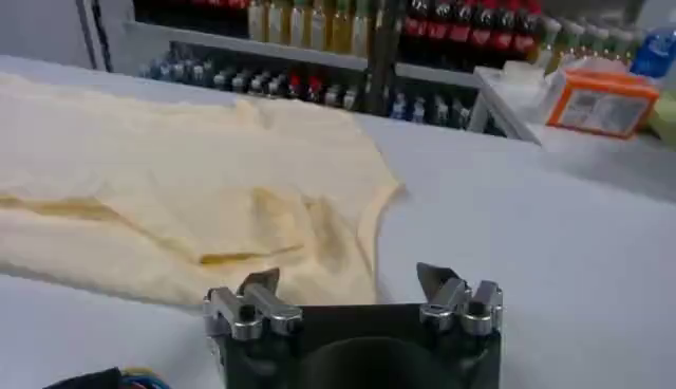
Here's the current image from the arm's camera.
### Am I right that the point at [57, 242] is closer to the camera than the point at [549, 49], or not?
yes

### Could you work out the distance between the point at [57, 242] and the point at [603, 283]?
About 17.0 inches apart.

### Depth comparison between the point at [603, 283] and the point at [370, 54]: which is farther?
The point at [370, 54] sits farther back.

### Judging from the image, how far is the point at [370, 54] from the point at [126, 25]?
Just about 35.1 inches.

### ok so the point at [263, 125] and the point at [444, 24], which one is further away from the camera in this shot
It's the point at [444, 24].

